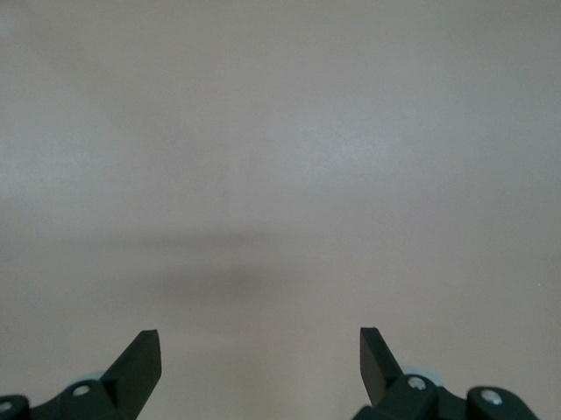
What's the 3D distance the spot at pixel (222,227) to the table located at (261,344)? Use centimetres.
Around 23.6 centimetres, point to point.
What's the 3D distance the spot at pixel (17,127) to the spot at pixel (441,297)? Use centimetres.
Around 84.7 centimetres, point to point.
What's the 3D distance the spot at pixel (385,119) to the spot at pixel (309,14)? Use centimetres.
Around 22.4 centimetres, point to point.
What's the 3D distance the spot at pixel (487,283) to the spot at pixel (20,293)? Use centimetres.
Around 89.0 centimetres, point to point.
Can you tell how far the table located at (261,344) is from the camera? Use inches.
The table located at (261,344) sits about 25.4 inches away.
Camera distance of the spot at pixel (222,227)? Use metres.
Its depth is about 0.628 metres.
